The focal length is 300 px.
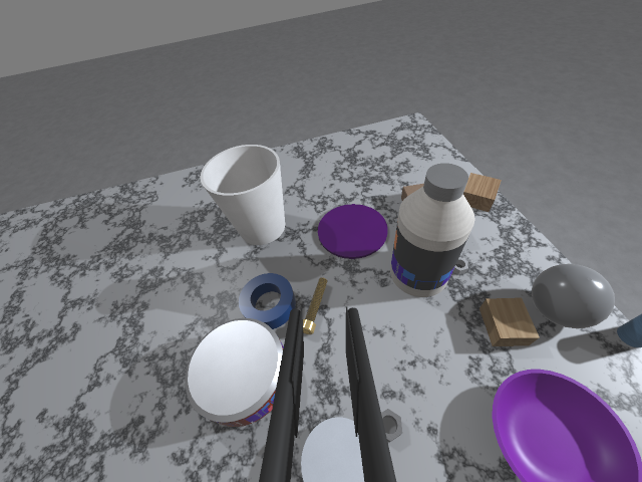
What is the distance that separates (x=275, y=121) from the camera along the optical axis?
2.267 metres

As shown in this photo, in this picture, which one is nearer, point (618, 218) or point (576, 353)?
point (576, 353)

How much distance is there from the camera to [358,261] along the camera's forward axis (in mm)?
345

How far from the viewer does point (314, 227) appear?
0.385 metres

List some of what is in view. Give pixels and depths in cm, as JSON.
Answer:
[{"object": "bottle", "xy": [431, 232], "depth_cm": 23.6}, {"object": "bolt", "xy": [314, 307], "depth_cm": 30.1}, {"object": "bowl", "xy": [561, 431], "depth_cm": 22.5}, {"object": "block", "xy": [508, 322], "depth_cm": 26.3}, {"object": "can", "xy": [235, 373], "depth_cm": 24.5}, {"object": "cap", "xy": [332, 453], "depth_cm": 21.7}]

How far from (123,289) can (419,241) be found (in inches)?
13.38

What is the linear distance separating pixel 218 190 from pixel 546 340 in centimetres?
36.7

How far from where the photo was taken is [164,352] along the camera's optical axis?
299 mm

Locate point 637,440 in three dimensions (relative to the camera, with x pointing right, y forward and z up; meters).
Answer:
(0.236, 0.220, -0.148)

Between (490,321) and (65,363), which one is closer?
(490,321)

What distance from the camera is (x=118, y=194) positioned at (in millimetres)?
470

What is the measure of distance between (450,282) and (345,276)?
113mm

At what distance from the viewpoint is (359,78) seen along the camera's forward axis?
101.35 inches

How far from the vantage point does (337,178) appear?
0.441 m

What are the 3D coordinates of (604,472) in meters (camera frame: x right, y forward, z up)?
(0.197, 0.206, -0.161)

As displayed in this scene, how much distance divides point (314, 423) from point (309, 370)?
0.043 meters

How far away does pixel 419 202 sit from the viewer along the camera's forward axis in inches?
9.40

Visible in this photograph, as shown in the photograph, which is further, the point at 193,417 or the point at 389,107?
the point at 389,107
